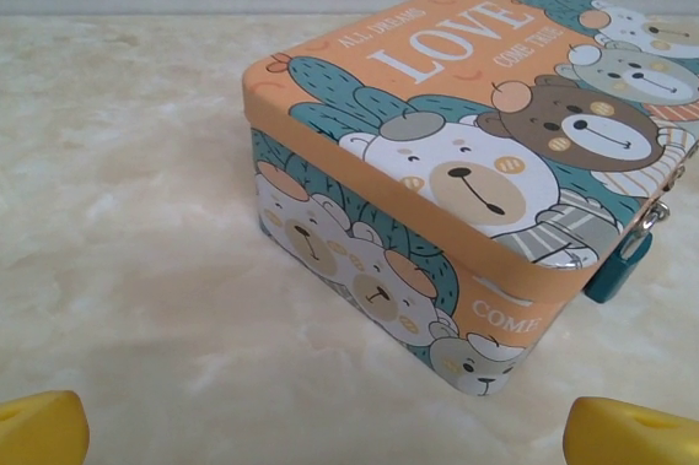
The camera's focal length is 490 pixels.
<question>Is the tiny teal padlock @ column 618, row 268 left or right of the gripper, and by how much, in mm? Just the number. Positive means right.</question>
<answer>111</answer>
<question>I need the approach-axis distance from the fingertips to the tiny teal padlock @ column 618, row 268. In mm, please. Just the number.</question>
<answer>91</answer>
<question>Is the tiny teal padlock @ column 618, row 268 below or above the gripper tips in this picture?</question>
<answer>above</answer>
